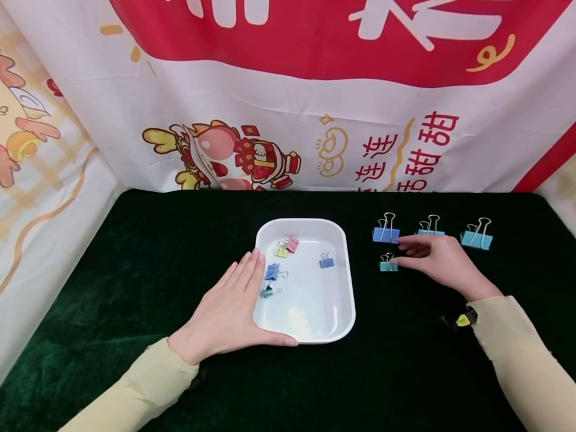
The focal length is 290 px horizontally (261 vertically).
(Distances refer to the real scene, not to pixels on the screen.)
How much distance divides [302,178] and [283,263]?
233 mm

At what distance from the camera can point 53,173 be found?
52.2 cm

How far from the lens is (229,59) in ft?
1.530

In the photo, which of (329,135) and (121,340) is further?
(329,135)

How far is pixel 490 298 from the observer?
0.388 meters

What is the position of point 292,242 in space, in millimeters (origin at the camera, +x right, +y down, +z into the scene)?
(9, 60, 582)

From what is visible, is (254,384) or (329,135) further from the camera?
(329,135)

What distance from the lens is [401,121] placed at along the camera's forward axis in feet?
1.786

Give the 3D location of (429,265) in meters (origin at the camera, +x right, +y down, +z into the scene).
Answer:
(0.229, 0.088, 0.463)

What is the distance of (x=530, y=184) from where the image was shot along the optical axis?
683mm

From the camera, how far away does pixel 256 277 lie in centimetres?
46.2

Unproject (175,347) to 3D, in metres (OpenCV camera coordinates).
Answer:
(-0.139, 0.181, 0.359)

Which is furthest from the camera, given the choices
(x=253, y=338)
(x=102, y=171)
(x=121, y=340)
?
(x=102, y=171)

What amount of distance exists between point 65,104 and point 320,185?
0.540m

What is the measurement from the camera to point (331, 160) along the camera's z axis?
623 mm

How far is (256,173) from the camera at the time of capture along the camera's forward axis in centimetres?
69.6

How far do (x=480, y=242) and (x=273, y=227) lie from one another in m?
0.418

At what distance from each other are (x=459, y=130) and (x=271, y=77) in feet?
1.184

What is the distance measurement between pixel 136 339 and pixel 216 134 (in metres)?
0.438

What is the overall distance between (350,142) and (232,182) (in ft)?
0.965

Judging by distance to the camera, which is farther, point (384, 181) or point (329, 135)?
point (384, 181)

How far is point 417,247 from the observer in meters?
0.532

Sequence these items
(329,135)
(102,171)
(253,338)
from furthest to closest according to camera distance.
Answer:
1. (102,171)
2. (329,135)
3. (253,338)
